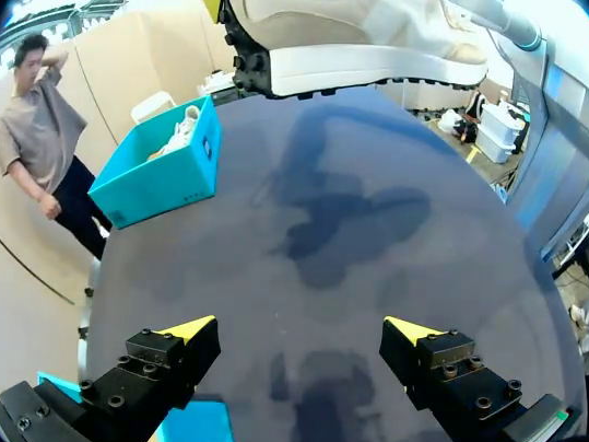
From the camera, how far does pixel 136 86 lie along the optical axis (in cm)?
170.2

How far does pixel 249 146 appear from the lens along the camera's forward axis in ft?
2.036

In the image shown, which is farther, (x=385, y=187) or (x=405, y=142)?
(x=405, y=142)

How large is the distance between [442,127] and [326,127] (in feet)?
7.224

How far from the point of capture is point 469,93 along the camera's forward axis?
202.8 cm

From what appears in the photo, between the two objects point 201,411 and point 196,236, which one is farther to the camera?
point 196,236

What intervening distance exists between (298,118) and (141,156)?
558mm

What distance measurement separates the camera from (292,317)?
0.303 metres

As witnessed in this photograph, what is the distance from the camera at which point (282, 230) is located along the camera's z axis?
0.408 m

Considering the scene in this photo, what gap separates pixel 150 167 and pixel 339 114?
58.1cm

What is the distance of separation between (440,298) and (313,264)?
20.9 centimetres

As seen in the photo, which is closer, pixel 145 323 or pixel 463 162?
pixel 145 323

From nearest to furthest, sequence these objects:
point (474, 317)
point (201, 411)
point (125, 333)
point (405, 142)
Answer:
1. point (201, 411)
2. point (474, 317)
3. point (125, 333)
4. point (405, 142)

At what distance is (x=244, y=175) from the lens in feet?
1.743

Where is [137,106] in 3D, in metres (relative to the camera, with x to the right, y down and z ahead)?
(-1.609, -1.188, 1.745)

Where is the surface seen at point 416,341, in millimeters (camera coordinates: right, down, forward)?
(42, 41, 64)

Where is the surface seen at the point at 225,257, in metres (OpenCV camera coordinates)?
(-0.120, 0.062, 0.385)

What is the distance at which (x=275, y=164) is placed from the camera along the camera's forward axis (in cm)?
54.2

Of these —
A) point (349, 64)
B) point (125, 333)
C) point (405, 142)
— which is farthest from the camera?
point (405, 142)

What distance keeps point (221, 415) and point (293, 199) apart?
392 mm

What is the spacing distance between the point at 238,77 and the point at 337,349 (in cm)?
31.2

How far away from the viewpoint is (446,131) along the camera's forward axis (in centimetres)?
199.5

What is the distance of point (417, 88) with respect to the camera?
1950 millimetres
